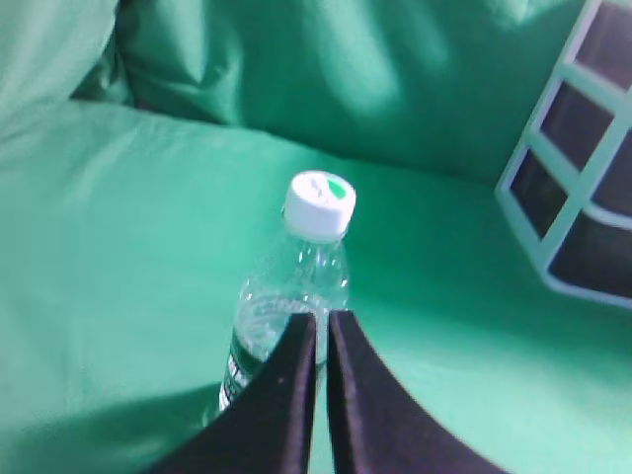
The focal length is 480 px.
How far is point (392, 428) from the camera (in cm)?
7.1
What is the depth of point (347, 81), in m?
0.67
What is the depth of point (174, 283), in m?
0.42
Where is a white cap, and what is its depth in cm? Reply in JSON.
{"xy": [320, 205], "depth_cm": 21.8}
